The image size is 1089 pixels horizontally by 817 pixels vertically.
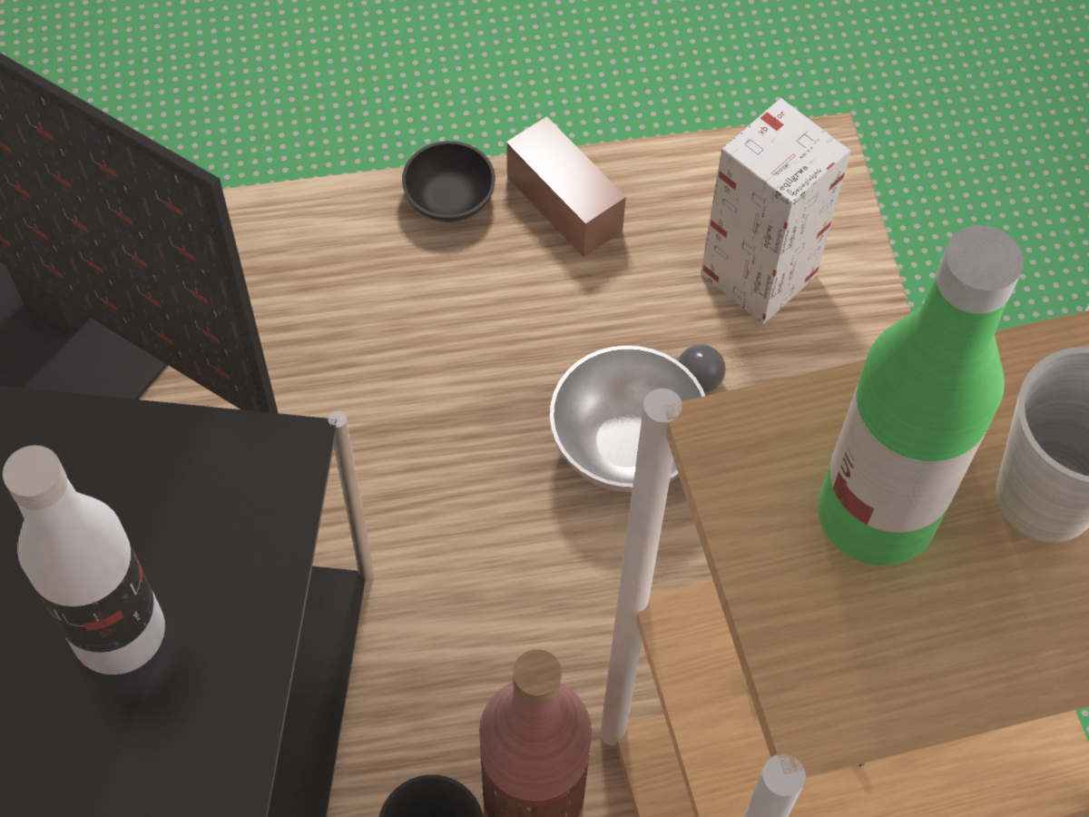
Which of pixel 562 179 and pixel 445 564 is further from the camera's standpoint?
pixel 562 179

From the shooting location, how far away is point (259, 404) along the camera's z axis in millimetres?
1375

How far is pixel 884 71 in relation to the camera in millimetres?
2570

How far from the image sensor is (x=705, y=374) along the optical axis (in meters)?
1.51

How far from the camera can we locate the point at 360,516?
134.7 cm

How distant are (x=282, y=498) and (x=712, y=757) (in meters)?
0.33

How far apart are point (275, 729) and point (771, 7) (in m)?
1.78

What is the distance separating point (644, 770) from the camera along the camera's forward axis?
136.5cm

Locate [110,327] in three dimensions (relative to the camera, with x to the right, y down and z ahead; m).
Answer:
(-0.351, -0.066, 1.439)

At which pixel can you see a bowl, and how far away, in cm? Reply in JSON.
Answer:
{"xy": [448, 181], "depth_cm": 163.7}

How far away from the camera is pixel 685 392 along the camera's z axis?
1505mm

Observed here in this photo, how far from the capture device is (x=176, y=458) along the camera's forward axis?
1.20 m

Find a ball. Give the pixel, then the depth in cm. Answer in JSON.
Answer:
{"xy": [704, 366], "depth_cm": 150.6}

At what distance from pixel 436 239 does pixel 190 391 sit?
261 mm

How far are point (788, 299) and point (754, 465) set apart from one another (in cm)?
69.6

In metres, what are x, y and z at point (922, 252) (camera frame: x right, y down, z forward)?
(0.514, -0.212, 2.423)

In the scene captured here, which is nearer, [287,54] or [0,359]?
[0,359]

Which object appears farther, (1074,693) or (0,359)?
(0,359)

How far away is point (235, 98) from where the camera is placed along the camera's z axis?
2.53 metres
